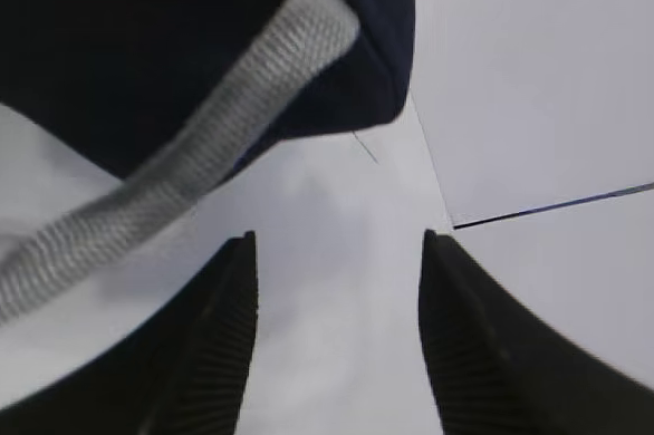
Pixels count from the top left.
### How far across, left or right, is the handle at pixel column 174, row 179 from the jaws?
3.9 centimeters left, approximately.

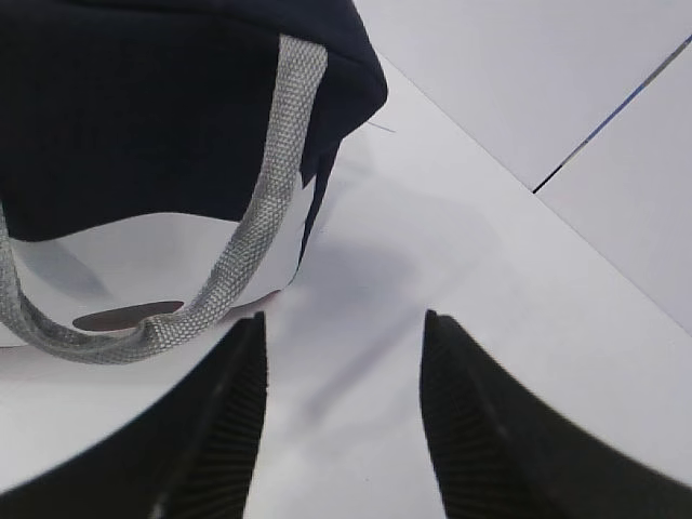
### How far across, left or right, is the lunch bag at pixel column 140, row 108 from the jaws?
7.1 centimeters left, approximately.

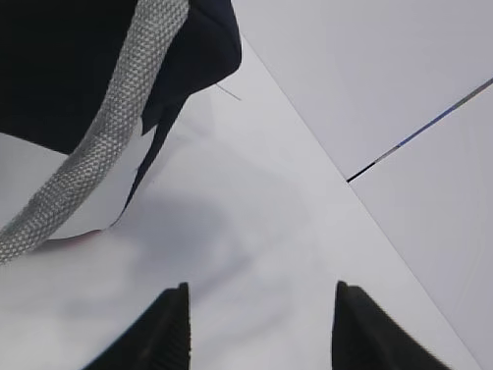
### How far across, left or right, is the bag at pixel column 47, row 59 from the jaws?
7.9 centimeters left, approximately.

